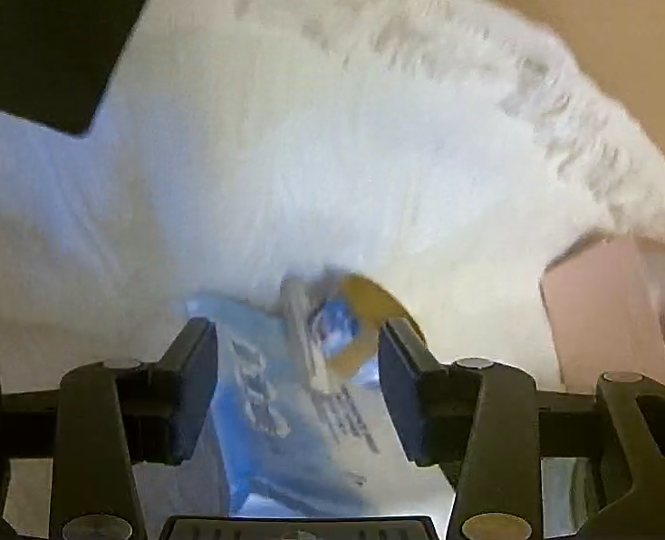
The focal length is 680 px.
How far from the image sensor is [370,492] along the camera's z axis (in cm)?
22.9

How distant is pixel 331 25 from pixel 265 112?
37 mm

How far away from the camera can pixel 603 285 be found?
13.36 inches

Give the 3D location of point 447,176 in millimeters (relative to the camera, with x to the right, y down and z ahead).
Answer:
(48, -38, 280)

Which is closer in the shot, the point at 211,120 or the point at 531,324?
the point at 211,120

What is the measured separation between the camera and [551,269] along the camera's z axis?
0.361m

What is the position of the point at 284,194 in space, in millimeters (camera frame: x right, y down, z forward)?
(-17, -27, 242)

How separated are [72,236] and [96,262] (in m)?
0.011

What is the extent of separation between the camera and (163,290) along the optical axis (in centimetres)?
22.5

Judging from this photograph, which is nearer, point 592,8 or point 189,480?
point 189,480

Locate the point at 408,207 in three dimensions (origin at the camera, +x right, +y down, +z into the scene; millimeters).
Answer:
(31, -25, 276)

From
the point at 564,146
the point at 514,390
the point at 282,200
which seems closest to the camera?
the point at 514,390

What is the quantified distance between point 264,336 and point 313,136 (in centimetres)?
7.2

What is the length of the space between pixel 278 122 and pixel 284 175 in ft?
0.066

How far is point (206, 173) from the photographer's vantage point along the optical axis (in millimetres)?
224

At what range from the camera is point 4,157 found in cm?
19.1

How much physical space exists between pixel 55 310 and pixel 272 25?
11.2 cm

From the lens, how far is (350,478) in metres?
0.227

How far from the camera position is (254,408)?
0.218m

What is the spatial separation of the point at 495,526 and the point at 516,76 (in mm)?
234

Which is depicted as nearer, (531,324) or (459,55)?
(459,55)

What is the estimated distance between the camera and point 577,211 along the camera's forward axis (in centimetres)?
34.4

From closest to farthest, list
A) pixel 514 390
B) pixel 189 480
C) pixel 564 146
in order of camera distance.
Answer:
pixel 514 390, pixel 189 480, pixel 564 146
